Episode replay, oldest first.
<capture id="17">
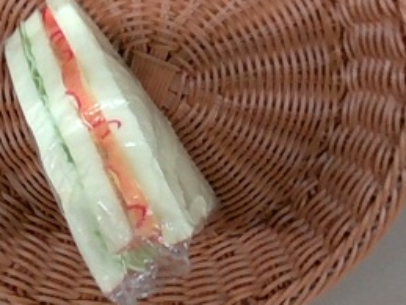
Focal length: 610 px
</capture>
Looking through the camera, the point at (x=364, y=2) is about 0.309m away.
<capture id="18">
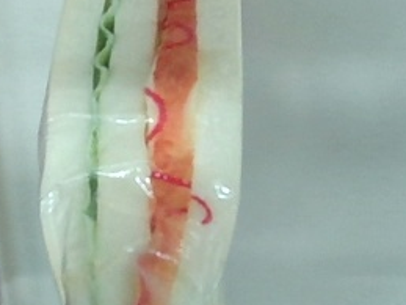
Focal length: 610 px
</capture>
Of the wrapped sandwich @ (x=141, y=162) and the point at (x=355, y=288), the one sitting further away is the point at (x=355, y=288).
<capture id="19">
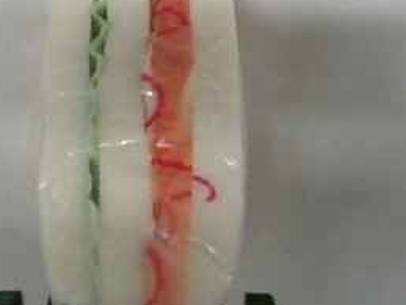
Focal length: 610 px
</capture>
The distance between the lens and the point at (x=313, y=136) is 0.208m.
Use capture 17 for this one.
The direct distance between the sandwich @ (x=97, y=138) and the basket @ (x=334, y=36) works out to 0.149m.
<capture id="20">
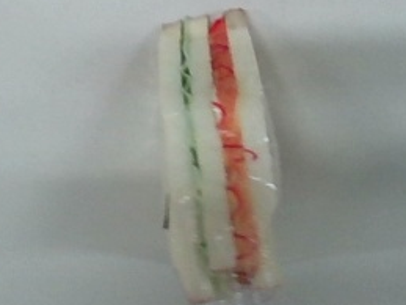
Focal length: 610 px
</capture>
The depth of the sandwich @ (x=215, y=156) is 0.288m.
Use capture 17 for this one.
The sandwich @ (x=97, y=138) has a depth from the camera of 0.271m.
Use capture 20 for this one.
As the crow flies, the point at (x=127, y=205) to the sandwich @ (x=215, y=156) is 0.098m.
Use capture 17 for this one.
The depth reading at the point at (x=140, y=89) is 0.294m.
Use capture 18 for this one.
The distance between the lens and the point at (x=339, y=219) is 0.305m.
